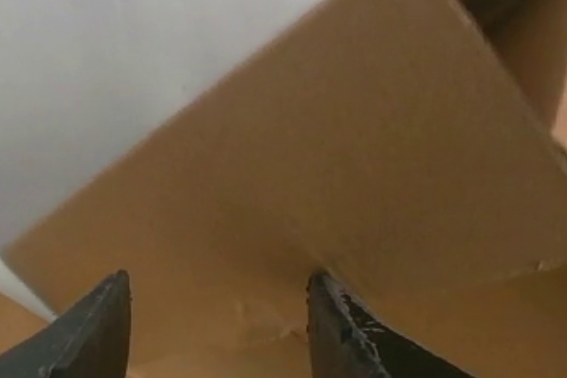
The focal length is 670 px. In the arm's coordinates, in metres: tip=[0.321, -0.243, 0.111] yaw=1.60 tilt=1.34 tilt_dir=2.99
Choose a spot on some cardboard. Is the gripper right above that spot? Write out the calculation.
Cardboard: pixel (446, 142)
Going straight down, the gripper lands at: (38, 359)
Error right in the image ≈ 0.002 m
Error up in the image ≈ 0.011 m
Image right, in the arm's axes = (cos(yaw), sin(yaw)) = (cos(1.60), sin(1.60)) = (-0.029, 1.000)
Image up, in the arm's axes = (-sin(yaw), cos(yaw)) = (-1.000, -0.029)
Move = error right × image right + error up × image up = 0.002 × (-0.029, 1.000) + 0.011 × (-1.000, -0.029) = (-0.011, 0.002) m
Target = tip + move = (0.321, -0.243) + (-0.011, 0.002) = (0.310, -0.241) m
Length of the move = √((-0.011)² + 0.002²) = 0.011 m
Lined up (within 0.02 m)? 0.011 < 0.02, so yes
